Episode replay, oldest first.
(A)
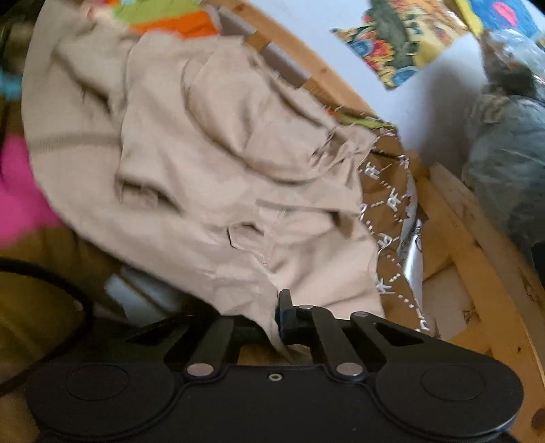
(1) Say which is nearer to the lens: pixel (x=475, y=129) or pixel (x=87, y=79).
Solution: pixel (x=87, y=79)
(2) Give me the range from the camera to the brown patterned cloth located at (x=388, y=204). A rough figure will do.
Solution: 15 inches
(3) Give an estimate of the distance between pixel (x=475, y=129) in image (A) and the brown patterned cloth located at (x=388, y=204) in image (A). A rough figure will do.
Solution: 12 inches
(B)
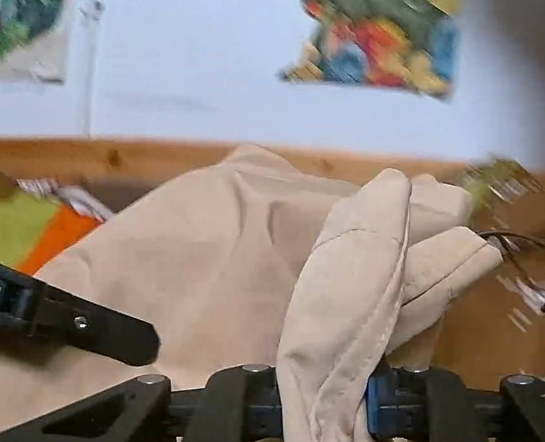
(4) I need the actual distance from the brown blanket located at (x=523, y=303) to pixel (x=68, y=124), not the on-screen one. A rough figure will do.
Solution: 27 inches
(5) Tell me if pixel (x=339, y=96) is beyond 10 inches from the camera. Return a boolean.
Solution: true
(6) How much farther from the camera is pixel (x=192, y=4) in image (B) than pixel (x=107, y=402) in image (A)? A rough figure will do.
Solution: 24 inches
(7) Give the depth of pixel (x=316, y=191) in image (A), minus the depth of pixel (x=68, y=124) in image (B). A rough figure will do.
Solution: -16 inches
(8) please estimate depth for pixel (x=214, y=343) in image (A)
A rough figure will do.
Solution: 3 inches
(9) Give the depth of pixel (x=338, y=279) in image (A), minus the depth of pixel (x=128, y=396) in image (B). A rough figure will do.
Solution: 5 inches
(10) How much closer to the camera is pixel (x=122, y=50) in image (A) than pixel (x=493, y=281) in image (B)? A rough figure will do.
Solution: 6 inches
